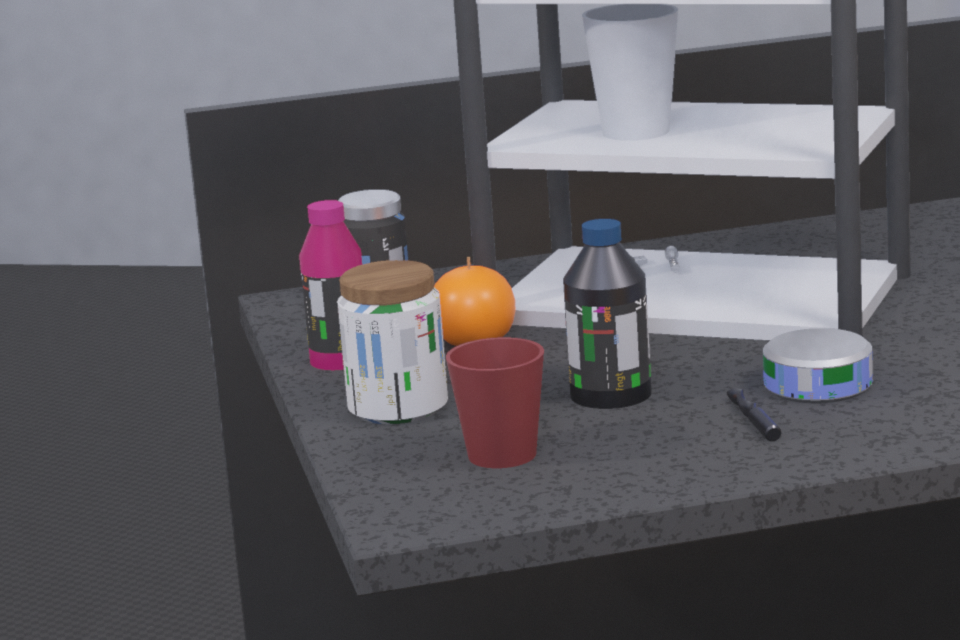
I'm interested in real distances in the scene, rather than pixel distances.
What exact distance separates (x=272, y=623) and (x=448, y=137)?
0.576m

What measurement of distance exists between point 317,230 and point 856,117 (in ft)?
1.478

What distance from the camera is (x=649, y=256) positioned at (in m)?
2.090

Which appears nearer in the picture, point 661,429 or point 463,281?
point 661,429

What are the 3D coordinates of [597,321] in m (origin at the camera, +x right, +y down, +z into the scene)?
(0.091, 0.001, 1.737)

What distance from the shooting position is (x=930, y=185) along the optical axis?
8.235ft

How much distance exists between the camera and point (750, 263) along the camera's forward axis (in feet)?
6.715

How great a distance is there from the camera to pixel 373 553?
1529 millimetres

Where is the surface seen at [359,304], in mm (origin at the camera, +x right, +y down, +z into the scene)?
(-93, -12, 1736)

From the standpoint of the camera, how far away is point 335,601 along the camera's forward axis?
8.184 feet

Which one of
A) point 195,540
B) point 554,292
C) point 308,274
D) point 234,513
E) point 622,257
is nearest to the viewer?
point 622,257

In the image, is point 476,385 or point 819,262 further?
point 819,262

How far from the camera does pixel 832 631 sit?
2651 millimetres

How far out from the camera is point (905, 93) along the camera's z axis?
196.5cm

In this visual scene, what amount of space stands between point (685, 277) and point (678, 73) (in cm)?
44.6

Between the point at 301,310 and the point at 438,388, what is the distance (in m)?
0.324

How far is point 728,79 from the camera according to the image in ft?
7.936
